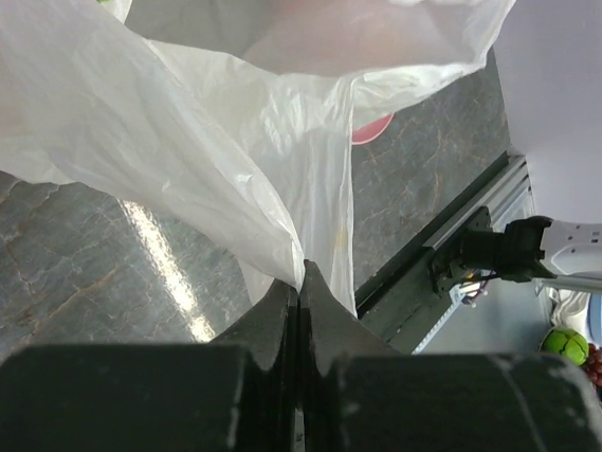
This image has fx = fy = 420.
i need the depth for the surface at (562, 124)
Report lengths in meters.
0.768 m
nearer the camera? the surface at (272, 231) or the surface at (46, 335)
The surface at (272, 231)
how far away is the surface at (161, 34) from the camera in this shot
Report lengths in meters.
0.340 m
